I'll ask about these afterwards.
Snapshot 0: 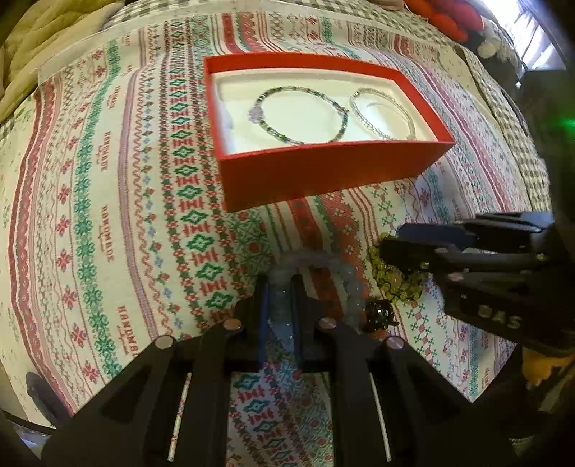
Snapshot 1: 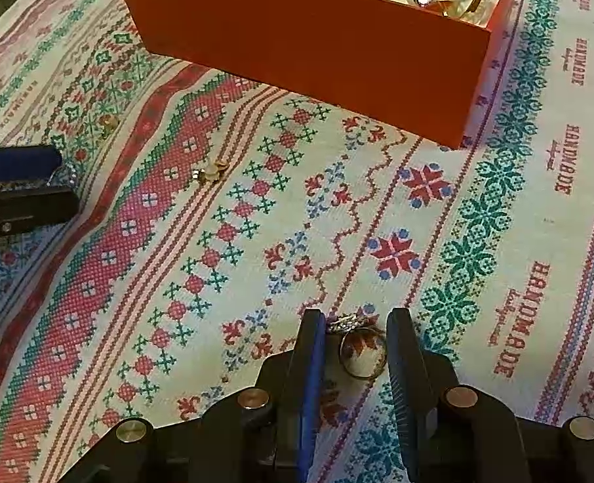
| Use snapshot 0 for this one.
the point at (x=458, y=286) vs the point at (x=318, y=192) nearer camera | The point at (x=458, y=286). |
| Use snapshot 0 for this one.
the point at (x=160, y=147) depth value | 5 in. |
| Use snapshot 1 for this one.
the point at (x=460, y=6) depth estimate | 5 in. |
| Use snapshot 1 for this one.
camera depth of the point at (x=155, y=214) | 6 in. |
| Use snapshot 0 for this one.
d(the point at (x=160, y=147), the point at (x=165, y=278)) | 4 in. |
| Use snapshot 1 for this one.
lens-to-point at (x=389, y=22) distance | 4 in. |
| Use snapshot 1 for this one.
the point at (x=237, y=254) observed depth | 6 in. |
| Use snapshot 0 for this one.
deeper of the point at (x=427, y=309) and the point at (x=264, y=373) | The point at (x=427, y=309). |
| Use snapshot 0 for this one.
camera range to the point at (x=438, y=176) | 7 in. |
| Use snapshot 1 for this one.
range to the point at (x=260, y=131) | 6 in. |
